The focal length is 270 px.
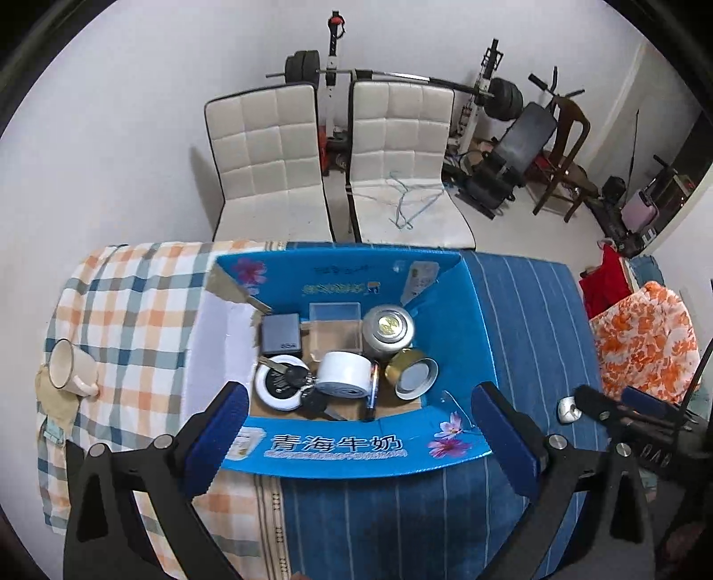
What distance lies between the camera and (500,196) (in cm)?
145.3

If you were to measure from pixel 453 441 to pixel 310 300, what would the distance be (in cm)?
25.8

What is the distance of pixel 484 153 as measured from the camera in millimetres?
1424

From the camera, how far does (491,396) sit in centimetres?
9.3

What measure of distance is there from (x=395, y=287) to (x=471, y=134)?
1866 mm

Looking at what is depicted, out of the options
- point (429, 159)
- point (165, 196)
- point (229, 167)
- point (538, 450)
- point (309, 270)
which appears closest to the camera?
point (538, 450)

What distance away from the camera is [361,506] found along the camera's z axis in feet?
0.924

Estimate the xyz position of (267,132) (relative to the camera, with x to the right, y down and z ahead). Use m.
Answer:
(-0.316, -0.590, 0.777)

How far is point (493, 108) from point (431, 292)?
5.641 ft

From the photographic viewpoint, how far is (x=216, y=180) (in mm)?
1095

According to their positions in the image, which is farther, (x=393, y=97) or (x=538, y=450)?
(x=393, y=97)

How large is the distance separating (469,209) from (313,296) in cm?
156.8

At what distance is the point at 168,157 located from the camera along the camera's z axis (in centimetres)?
68.6

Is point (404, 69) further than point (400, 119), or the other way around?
point (404, 69)

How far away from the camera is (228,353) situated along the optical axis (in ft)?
1.081

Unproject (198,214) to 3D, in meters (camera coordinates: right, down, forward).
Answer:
(-0.696, -0.383, 0.991)

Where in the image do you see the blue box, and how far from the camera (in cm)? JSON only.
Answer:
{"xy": [450, 321], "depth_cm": 33.5}

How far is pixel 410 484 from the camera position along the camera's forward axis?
29.9 cm
